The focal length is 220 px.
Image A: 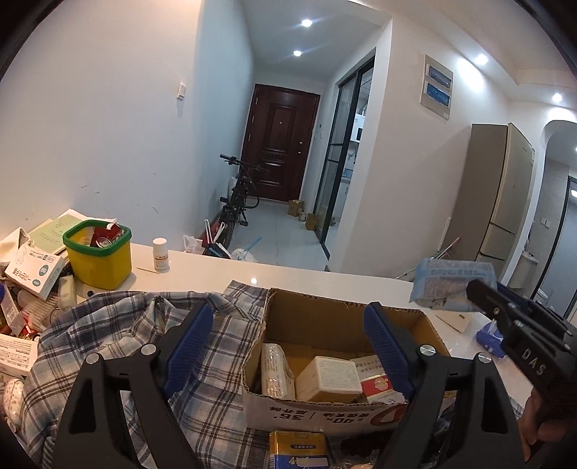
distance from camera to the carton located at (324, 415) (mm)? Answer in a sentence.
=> That's 140 millimetres.
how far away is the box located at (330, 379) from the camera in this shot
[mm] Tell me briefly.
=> 183 millimetres or so.
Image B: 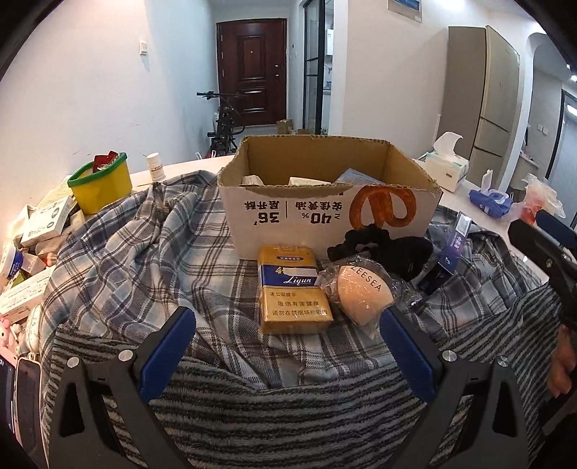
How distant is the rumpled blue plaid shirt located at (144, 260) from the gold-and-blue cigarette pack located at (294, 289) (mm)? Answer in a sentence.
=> My estimate is 179 millimetres.
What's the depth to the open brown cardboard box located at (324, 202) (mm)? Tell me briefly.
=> Maybe 188 millimetres.
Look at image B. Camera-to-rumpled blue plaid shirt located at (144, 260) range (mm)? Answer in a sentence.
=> Its depth is about 220 millimetres.
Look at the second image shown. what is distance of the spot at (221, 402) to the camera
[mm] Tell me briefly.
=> Approximately 90 millimetres.
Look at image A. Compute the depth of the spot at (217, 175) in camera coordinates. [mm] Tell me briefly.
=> Estimated at 2331 millimetres.
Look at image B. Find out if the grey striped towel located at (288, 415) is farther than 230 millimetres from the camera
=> nope
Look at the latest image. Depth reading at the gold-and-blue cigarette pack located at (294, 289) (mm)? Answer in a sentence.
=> I'd estimate 177 millimetres.
